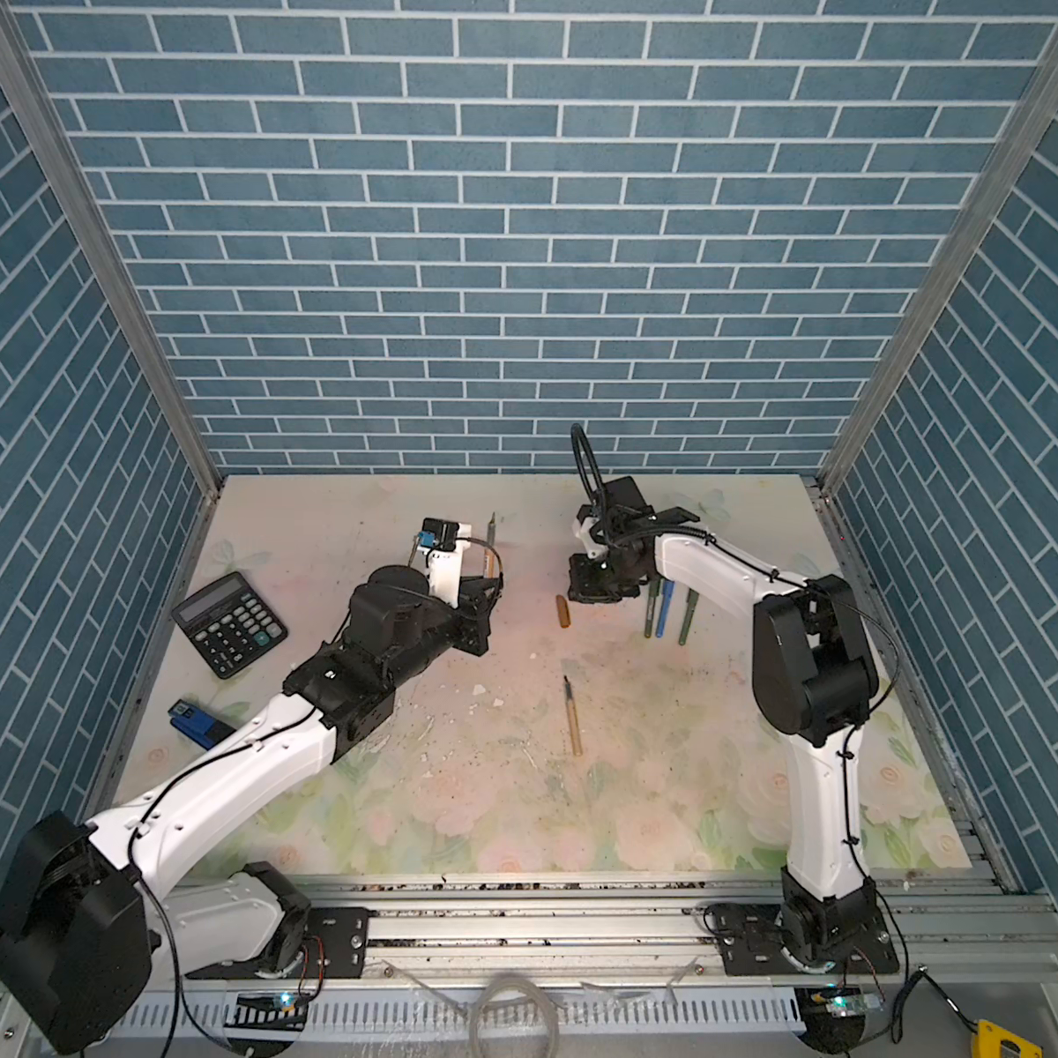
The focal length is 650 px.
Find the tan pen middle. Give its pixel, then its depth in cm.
(569, 699), 94.9 cm
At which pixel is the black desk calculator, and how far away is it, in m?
(227, 622), 1.007 m
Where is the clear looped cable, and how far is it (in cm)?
(528, 984), 74.0 cm
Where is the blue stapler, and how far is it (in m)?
(186, 718), 0.892 m
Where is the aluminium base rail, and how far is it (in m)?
(517, 958), 0.746 m
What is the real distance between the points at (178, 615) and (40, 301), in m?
0.464
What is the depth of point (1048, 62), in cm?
75.3
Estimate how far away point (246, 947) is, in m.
0.610
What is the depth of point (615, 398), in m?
1.128
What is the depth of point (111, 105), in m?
0.787
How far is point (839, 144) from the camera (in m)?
0.824
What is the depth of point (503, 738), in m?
0.916
